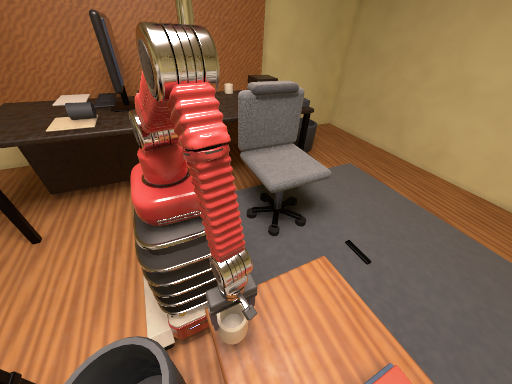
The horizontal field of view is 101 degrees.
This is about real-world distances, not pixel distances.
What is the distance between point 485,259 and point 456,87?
5.780 ft

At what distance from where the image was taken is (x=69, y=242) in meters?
1.53

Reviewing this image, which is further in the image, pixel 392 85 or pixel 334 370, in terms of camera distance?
pixel 392 85

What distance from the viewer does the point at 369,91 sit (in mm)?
3055

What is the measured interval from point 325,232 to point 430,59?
2.36 metres

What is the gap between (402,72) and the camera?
261.7 centimetres

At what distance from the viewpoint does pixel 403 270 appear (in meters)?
1.46

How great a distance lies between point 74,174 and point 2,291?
99.3 centimetres

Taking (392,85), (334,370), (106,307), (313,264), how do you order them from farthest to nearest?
(392,85), (106,307), (313,264), (334,370)

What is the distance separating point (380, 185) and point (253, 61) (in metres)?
2.02

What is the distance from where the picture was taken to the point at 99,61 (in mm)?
1888

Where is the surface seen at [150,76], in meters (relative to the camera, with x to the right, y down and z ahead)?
(-0.160, -0.175, 0.318)

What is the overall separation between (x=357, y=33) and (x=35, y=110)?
3795mm

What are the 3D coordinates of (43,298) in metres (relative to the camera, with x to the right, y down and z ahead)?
(-1.233, 0.618, 1.218)

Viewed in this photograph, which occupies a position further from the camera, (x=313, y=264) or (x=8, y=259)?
(x=8, y=259)

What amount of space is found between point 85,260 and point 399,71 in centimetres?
376.8

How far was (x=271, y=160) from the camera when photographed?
1.52 metres

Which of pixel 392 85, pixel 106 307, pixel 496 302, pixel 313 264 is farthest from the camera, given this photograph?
pixel 392 85

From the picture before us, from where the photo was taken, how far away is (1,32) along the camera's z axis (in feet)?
5.14

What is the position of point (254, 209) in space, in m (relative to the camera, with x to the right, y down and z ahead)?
(-0.013, 0.148, 1.771)

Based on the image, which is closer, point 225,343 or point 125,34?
point 225,343

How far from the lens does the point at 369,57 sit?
115.81 inches

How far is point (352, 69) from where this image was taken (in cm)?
321.7
